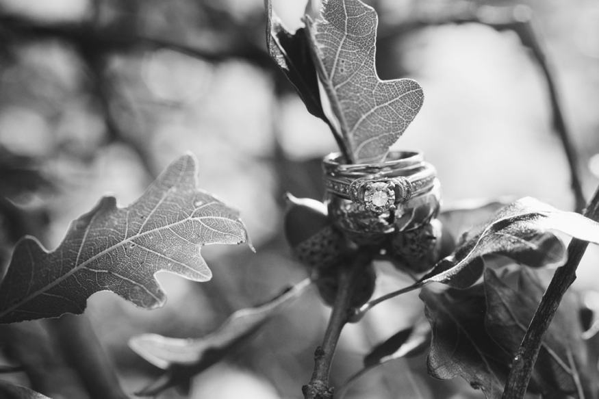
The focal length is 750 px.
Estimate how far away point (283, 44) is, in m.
0.129
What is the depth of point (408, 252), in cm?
13.5
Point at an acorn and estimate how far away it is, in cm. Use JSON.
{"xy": [312, 233], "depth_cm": 14.0}
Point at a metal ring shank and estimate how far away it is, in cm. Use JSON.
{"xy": [413, 179], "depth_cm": 12.8}
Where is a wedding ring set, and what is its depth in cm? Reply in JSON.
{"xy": [382, 192], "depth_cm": 12.5}
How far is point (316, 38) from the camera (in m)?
0.126
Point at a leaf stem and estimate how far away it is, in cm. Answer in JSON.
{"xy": [378, 300], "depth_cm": 13.2}
